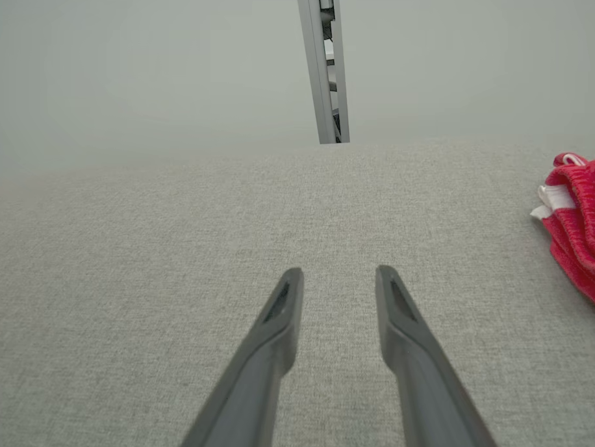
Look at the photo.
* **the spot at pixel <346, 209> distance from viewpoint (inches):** 10
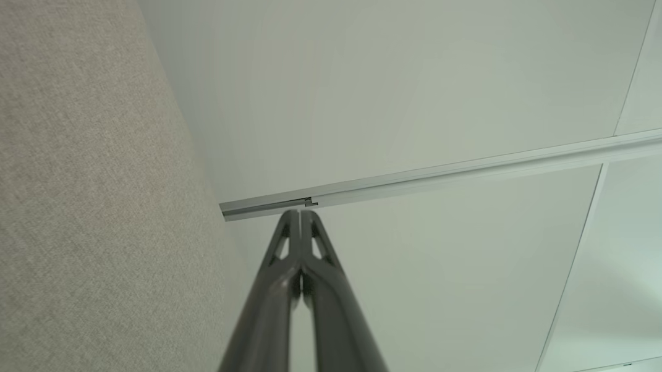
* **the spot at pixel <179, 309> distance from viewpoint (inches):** 10
